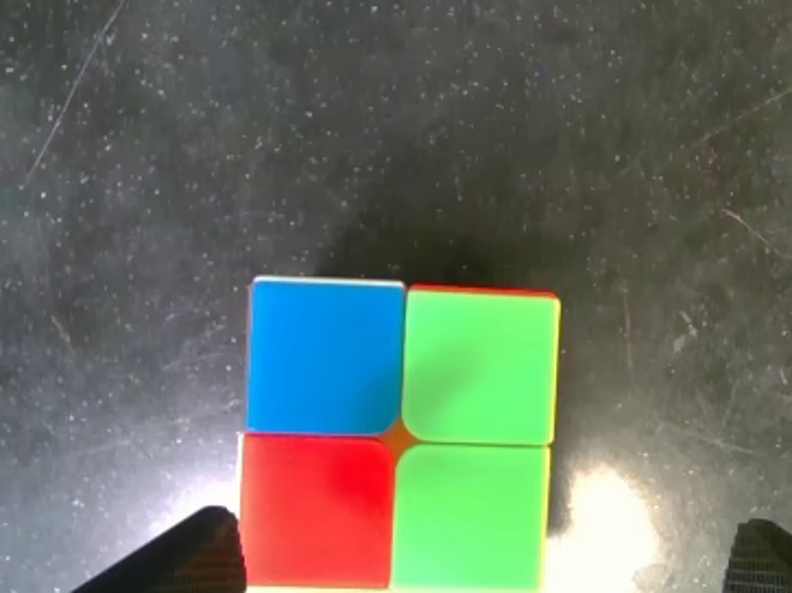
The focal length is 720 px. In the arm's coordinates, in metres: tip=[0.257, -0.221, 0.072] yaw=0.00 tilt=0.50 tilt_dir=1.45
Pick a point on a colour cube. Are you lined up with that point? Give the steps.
Colour cube: at (402, 432)
Going straight down, the gripper lands at: (478, 485)
Gap right in the picture ≈ -0.013 m
Gap up in the picture ≈ 0.009 m
Picture right, in the arm's axes = (cos(yaw), sin(yaw)) = (cos(0.00), sin(0.00)) = (1.000, 0.000)
Picture up, in the arm's axes = (-sin(yaw), cos(yaw)) = (0.000, 1.000)
Move = gap right * picture right + gap up * picture up = -0.013 * (1.000, 0.000) + 0.009 * (0.000, 1.000) = (-0.013, 0.009) m
Goal = tip + move = (0.257, -0.221) + (-0.013, 0.009) = (0.244, -0.212) m
Length of the move = sqrt((-0.013)^2 + 0.009^2) = 0.016 m
Lined up (within 0.02 m)? 0.016 < 0.02, so yes
